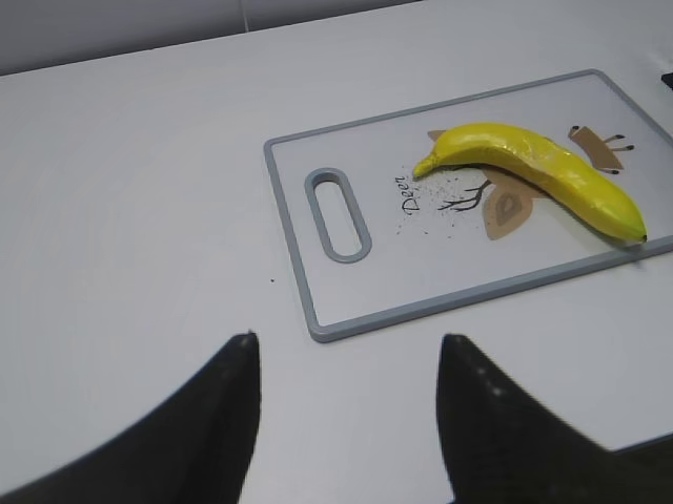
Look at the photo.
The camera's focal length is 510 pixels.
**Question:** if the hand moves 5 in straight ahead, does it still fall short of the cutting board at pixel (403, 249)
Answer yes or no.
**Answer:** Yes.

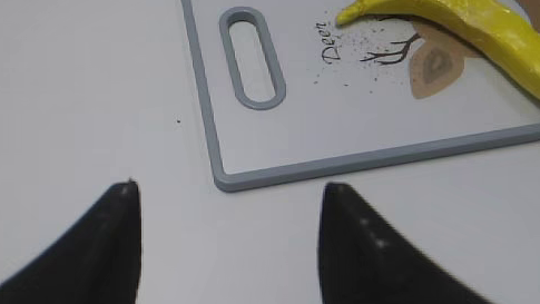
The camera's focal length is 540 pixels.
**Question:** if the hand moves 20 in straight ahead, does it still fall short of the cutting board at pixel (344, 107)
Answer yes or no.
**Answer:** No.

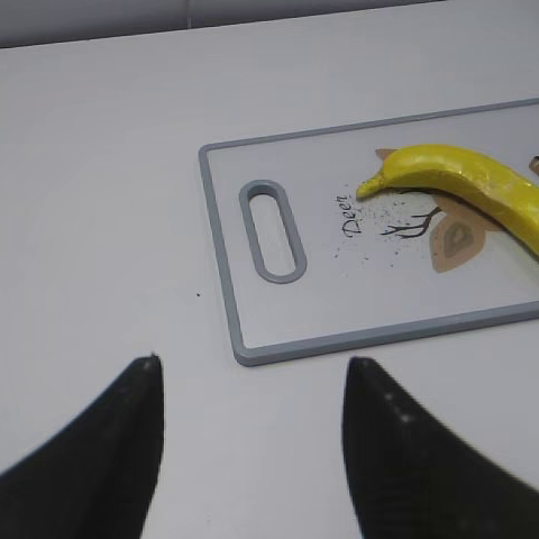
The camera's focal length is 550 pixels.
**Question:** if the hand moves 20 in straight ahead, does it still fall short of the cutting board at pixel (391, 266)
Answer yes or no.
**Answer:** No.

